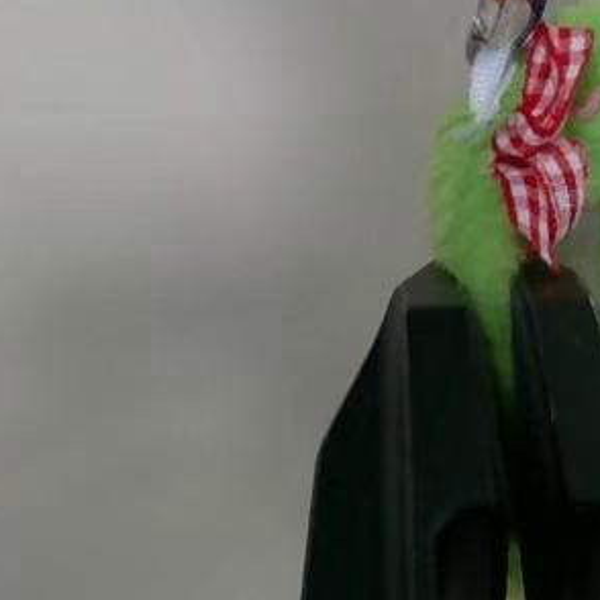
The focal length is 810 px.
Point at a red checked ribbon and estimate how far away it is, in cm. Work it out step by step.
Location: (541, 170)
Edges: (536, 251), (546, 24)
Span in pixels = sqrt((546 - 536)^2 + (251 - 24)^2) = 227 px
Real span ≈ 2.7 cm
Depth = focal length * real span / span in pixels = 810 * 2.7 / 227 = 9.6 cm
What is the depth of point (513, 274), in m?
0.087
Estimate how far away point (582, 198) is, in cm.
9.3
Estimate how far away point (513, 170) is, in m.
0.091
